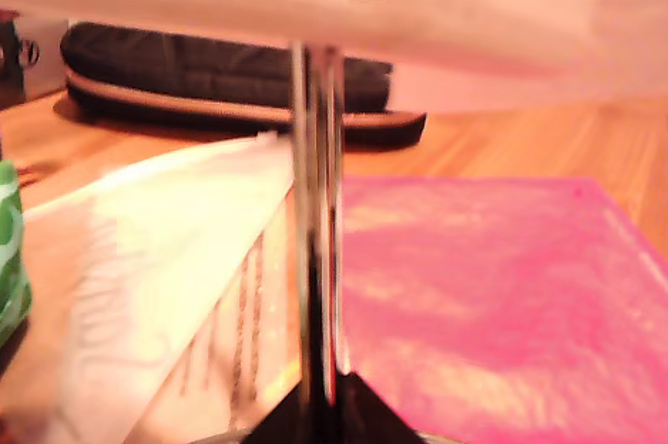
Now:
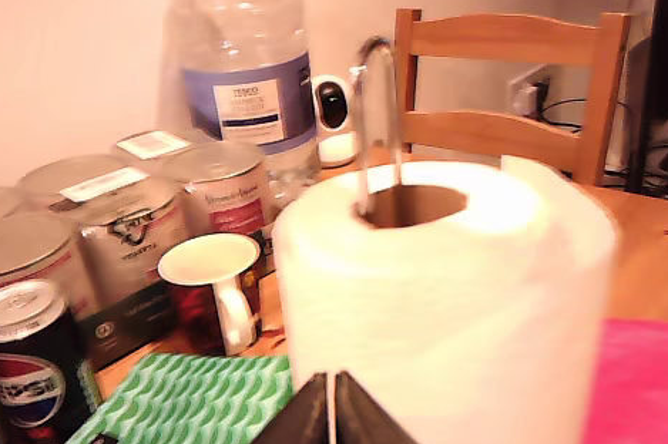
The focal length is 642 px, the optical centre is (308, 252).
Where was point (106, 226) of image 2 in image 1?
out of view
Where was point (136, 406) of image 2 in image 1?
out of view
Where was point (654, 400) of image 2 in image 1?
[583, 259]
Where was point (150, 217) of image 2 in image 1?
out of view
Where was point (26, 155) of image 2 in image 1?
out of view
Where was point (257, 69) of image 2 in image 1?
out of view
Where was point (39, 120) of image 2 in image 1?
out of view
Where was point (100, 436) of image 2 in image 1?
out of view
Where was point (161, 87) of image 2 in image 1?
out of view
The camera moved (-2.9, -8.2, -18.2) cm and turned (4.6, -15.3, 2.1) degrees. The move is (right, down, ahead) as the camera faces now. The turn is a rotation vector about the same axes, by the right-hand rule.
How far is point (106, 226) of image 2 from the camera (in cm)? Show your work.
Same point in image 1: out of view, so can't triangulate
Depth by eye ≈ 53.0 cm
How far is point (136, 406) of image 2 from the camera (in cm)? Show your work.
Same point in image 1: out of view, so can't triangulate
Depth by eye ≈ 46.8 cm
